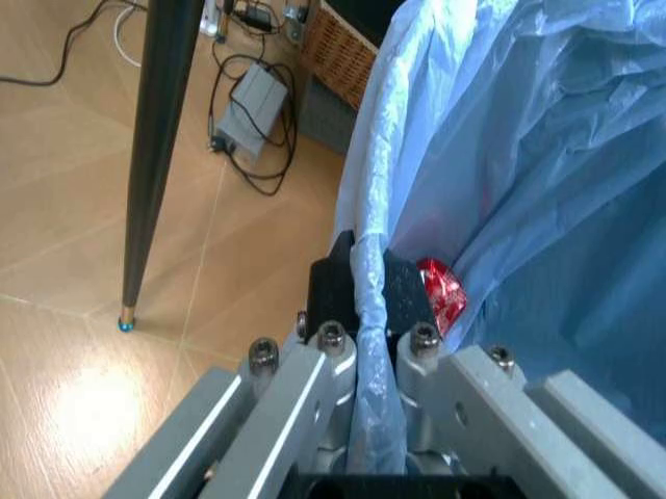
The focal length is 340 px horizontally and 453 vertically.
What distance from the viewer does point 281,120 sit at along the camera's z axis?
111.9 centimetres

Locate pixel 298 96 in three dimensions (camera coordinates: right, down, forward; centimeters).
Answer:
(-11.6, -41.2, 117.9)

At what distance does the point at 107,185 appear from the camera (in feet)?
2.707

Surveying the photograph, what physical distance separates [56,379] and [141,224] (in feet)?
1.240

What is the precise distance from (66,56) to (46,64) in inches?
1.93

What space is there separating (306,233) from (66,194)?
597mm

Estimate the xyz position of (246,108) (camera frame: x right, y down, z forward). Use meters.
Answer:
(-0.258, -0.329, 1.020)

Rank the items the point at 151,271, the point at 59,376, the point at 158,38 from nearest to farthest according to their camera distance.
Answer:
the point at 158,38, the point at 59,376, the point at 151,271

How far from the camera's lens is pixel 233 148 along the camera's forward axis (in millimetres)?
996

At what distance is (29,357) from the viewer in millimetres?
659

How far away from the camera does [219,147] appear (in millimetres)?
978

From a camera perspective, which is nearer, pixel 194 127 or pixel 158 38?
pixel 158 38

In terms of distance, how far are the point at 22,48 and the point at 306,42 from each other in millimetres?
727

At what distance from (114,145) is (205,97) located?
0.280 metres

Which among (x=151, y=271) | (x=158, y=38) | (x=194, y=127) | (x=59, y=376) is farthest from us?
(x=194, y=127)

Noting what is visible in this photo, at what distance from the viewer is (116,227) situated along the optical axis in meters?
0.803

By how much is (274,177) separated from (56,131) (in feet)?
1.782

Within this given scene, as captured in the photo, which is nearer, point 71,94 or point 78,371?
point 78,371

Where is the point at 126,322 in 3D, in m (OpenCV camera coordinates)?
(-0.441, 0.111, 0.722)

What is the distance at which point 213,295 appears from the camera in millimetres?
848

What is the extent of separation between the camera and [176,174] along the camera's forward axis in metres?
0.910

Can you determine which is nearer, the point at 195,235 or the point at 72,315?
the point at 72,315

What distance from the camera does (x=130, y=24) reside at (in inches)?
39.20
